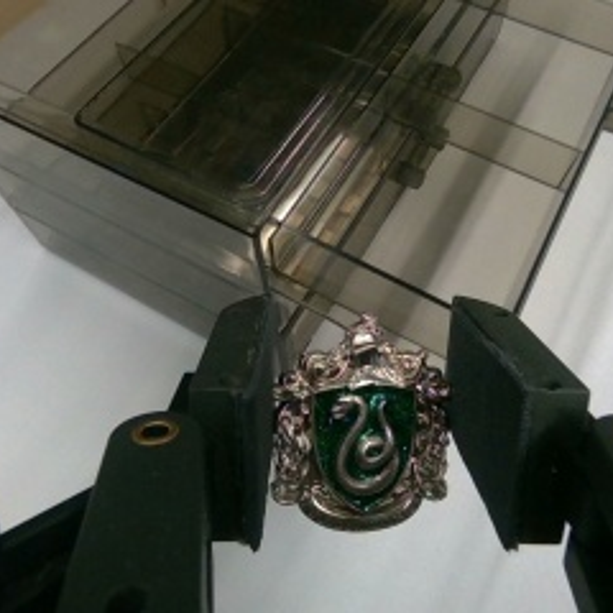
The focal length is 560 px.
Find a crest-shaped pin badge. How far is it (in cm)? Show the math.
Location: (361, 440)
Edge pixels: (277, 418), (446, 427)
Apparent span = sqrt((446 - 277)^2 + (427 - 418)^2) = 169 px
Actual span: about 2.8 cm
Distance from the camera = focal length * actual span / apparent span = 560 * 2.8 / 169 = 9.3 cm
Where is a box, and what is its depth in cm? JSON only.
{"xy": [320, 151], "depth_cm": 15.0}
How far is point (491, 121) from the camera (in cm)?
17.0
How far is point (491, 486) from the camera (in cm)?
8.0
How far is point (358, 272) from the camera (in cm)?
13.7
